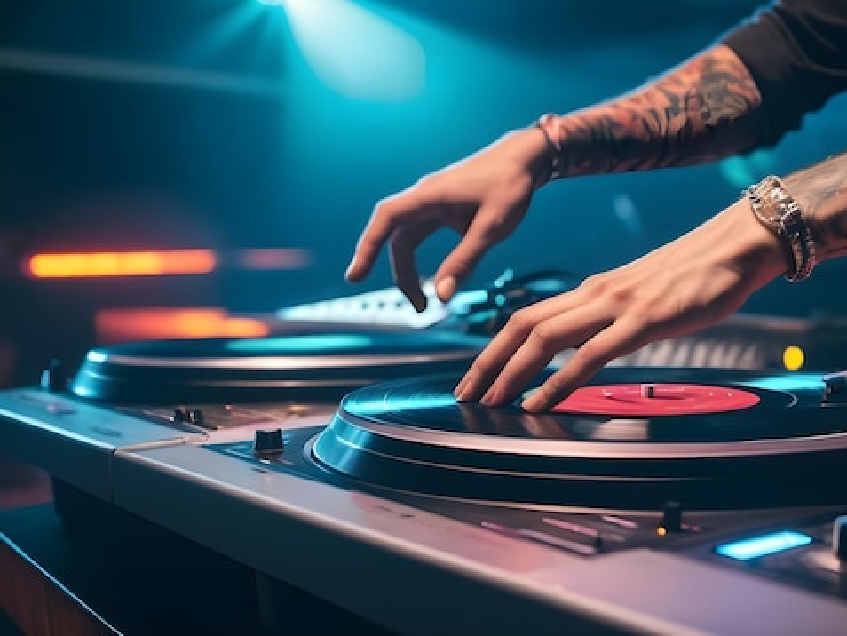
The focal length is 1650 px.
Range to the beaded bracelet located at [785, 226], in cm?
84.5 cm
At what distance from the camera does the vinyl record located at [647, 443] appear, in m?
0.719 m
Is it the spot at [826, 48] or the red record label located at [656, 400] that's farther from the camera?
the spot at [826, 48]
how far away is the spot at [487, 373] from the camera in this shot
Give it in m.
0.828 m
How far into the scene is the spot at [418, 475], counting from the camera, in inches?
29.3 in
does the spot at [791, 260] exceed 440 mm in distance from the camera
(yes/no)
yes
